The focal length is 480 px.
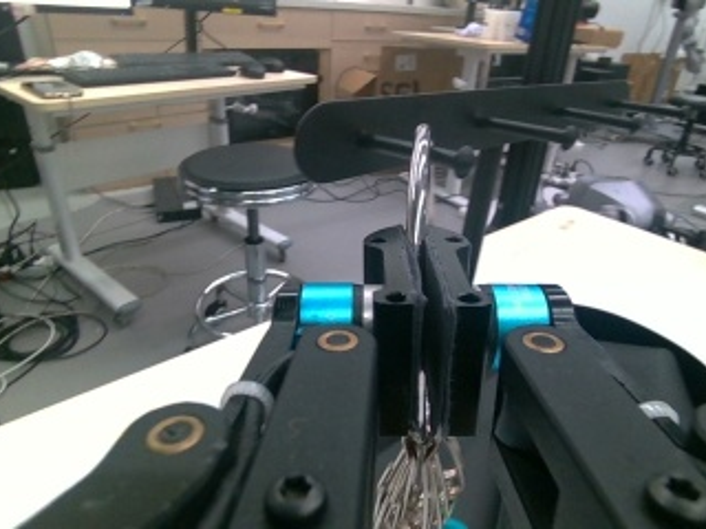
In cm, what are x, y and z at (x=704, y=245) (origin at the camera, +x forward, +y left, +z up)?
(158.1, -120.3, 6.4)

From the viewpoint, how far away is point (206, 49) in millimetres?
2125

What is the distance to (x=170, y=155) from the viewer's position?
1.659m

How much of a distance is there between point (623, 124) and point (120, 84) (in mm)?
1264

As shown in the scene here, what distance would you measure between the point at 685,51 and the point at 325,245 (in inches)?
139.40

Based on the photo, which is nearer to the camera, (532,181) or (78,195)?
(532,181)

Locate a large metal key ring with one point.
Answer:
(415, 179)

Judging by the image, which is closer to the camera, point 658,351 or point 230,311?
point 658,351

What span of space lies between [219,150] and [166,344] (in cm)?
54.1

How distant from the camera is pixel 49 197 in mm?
1426

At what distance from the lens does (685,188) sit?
263.2cm

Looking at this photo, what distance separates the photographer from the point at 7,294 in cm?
146.6

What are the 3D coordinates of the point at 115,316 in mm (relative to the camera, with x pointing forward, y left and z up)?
(1358, 661, -145)

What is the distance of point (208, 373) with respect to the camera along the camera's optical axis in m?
0.340

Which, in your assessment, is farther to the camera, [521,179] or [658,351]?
[521,179]

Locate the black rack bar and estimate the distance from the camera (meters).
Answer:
[455,124], 0.185 meters

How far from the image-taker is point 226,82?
1.311 meters

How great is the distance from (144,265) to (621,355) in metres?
1.621

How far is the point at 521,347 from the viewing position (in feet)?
0.234
